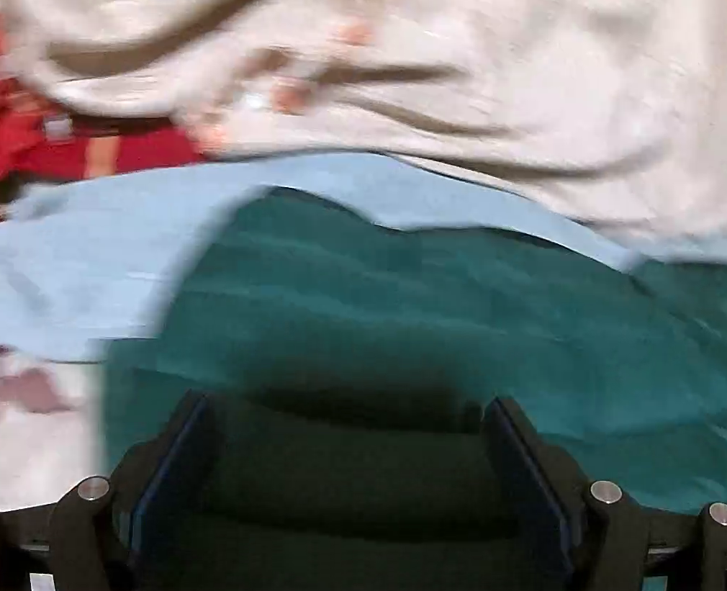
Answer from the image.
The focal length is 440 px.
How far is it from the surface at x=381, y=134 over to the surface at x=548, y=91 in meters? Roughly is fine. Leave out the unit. 0.18
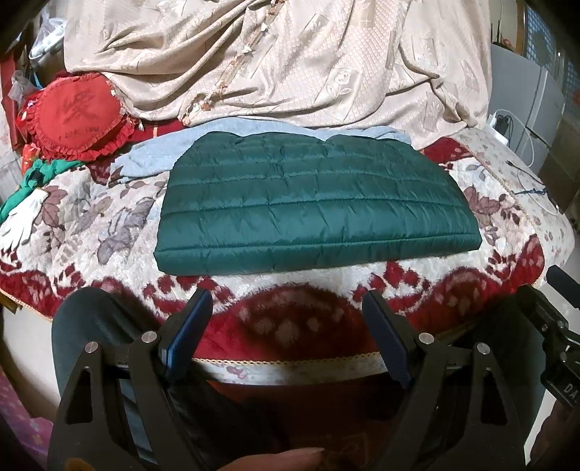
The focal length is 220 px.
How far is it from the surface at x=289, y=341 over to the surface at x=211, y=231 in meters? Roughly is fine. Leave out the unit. 0.15
